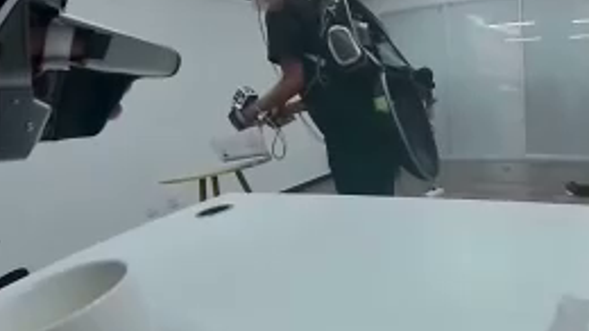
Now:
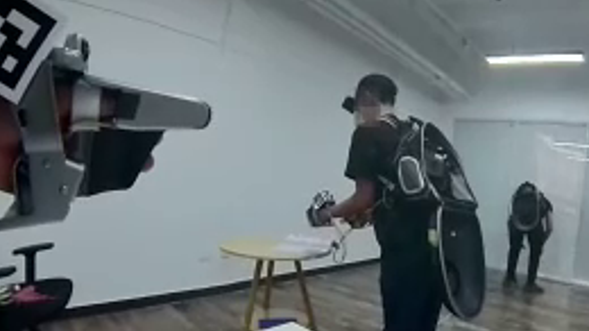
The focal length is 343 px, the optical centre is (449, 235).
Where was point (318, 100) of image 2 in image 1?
[231, 21]
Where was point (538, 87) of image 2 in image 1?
out of view
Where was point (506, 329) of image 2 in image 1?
hidden
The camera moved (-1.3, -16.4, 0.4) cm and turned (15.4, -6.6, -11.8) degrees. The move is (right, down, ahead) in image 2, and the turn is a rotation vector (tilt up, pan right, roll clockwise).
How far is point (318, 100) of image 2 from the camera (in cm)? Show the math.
Same point in image 1: (231, 21)
Lens distortion: too large to triangulate
Estimated depth ≈ 306.8 cm
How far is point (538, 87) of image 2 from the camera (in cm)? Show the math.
Same point in image 1: out of view, so can't triangulate
Estimated depth ≈ 446.2 cm
